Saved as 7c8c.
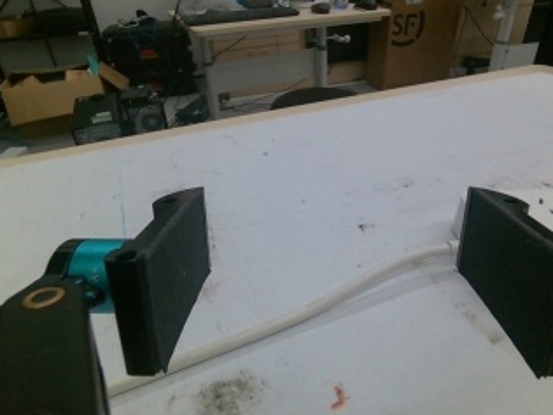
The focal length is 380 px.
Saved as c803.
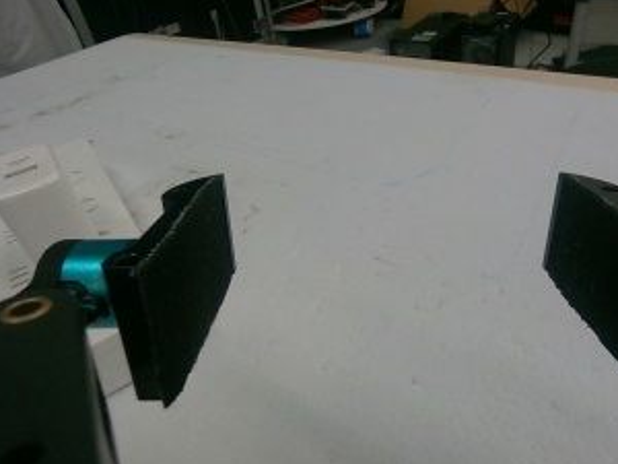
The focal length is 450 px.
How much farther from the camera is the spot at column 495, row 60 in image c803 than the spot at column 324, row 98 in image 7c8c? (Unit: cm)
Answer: 36.0 cm.
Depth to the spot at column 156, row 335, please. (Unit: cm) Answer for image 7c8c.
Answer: 7.7 cm.
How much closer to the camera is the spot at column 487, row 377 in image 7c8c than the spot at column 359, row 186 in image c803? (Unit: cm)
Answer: 11.3 cm.
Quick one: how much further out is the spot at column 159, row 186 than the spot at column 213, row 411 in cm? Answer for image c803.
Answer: 14.9 cm.
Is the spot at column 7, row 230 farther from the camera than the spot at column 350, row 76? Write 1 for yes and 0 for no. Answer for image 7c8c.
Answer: 0
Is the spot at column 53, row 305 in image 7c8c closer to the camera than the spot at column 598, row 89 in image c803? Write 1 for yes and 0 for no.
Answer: 1
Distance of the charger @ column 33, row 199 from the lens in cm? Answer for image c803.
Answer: 19.3 cm.
